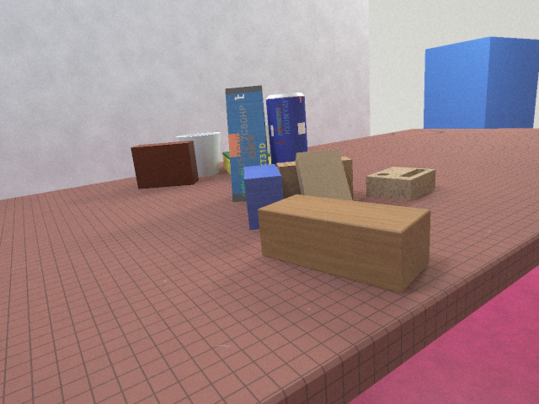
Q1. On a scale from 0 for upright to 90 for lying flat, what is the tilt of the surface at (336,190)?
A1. Roughly 42 degrees.

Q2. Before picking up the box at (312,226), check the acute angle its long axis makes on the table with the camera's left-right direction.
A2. Roughly 41 degrees.

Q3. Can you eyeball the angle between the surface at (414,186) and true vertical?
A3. Roughly 0 degrees.

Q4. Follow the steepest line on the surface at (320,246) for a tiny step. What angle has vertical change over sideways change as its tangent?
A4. Roughly 90 degrees.

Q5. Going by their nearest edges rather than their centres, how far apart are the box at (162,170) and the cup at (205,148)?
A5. Roughly 2.3 centimetres.

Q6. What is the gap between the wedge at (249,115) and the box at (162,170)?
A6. Roughly 13.4 centimetres.

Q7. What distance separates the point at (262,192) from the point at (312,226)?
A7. Roughly 11.1 centimetres.

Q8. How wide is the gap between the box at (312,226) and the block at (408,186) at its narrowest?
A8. Roughly 15.4 centimetres.

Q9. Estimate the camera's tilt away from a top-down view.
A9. Roughly 75 degrees.

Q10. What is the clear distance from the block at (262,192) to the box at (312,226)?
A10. Roughly 3.5 centimetres.

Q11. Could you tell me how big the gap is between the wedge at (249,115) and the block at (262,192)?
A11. Roughly 3.8 centimetres.

